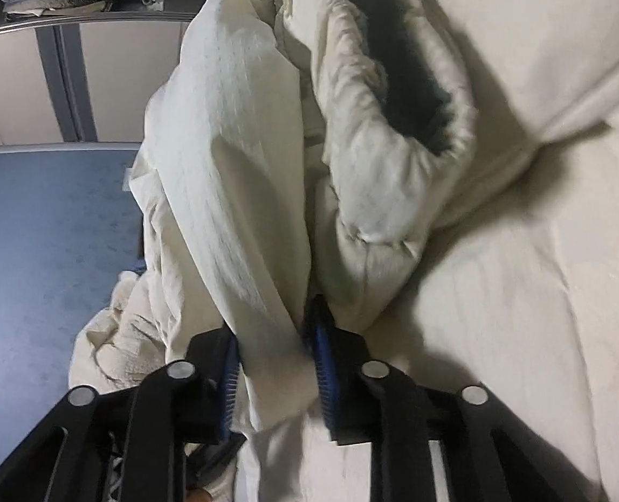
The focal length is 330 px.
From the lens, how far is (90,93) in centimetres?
139.8

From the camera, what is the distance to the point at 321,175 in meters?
0.109

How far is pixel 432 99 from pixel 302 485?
0.908 feet

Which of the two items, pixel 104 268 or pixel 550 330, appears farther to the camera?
pixel 104 268

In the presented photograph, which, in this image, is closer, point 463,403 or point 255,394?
point 463,403

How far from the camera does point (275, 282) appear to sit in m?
0.109

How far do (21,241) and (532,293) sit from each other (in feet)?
7.098

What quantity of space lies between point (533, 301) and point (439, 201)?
3.9cm

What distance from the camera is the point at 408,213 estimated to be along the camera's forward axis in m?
0.087

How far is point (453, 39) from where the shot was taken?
8.9 centimetres

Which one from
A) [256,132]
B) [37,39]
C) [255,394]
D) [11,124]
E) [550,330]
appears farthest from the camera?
[11,124]

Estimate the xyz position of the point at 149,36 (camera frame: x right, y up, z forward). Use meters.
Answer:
(-0.746, 1.020, 1.196)

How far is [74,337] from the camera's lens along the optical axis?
52.84 inches

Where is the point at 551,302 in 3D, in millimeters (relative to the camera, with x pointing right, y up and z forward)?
(63, -15, 68)

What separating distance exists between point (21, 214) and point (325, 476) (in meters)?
2.170

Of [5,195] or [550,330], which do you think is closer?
[550,330]

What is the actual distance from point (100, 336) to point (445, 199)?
3.594 ft

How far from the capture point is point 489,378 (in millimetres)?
85

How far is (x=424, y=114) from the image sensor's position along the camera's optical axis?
3.60 inches

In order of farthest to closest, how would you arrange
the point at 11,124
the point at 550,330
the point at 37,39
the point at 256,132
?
the point at 11,124 → the point at 37,39 → the point at 256,132 → the point at 550,330

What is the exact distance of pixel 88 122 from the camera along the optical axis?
1581mm

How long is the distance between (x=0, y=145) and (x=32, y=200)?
2.022 ft

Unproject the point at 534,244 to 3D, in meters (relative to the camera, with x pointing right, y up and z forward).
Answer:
(0.063, 0.001, 0.076)
